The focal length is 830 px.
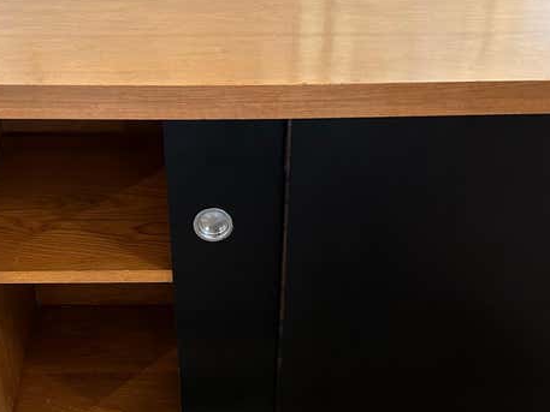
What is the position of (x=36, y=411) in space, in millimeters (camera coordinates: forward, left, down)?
(1167, 337, 291)

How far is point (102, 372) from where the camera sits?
48.7 inches

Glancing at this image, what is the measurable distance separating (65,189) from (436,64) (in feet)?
1.61

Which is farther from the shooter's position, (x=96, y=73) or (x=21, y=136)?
(x=21, y=136)

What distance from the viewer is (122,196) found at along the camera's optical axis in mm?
1029

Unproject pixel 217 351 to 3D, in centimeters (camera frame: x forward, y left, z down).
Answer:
(99, 7, 18)

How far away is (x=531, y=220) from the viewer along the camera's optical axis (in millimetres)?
881

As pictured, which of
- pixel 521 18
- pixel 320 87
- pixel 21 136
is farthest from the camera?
pixel 21 136

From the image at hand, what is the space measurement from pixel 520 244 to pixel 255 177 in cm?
30

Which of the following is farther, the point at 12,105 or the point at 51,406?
the point at 51,406

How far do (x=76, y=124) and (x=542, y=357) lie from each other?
688mm

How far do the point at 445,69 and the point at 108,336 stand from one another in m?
0.73

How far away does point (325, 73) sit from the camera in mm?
796

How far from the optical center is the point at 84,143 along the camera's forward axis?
1.13 metres

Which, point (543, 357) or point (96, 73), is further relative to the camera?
point (543, 357)

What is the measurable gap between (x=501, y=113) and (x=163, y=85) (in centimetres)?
33

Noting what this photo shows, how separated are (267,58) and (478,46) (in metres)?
0.22

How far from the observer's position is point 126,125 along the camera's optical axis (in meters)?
1.15

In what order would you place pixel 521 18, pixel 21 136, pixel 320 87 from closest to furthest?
pixel 320 87 < pixel 521 18 < pixel 21 136

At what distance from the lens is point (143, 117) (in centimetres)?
79

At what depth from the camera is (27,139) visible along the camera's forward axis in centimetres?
113

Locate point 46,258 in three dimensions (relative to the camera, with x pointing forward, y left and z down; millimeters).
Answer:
(932, 257, 60)

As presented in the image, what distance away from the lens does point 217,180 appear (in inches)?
33.2
